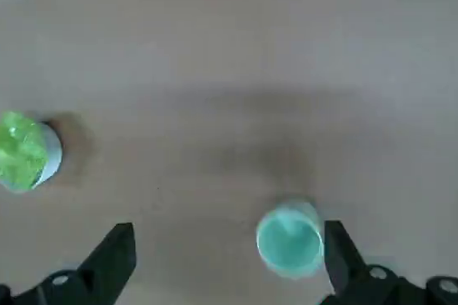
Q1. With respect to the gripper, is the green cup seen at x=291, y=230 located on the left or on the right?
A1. Right, that's it.

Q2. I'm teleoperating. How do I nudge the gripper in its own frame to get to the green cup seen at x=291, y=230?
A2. It's 2.5 inches right, 5.6 inches down and 10.8 inches forward.

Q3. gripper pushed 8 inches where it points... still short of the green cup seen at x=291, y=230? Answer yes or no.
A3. yes

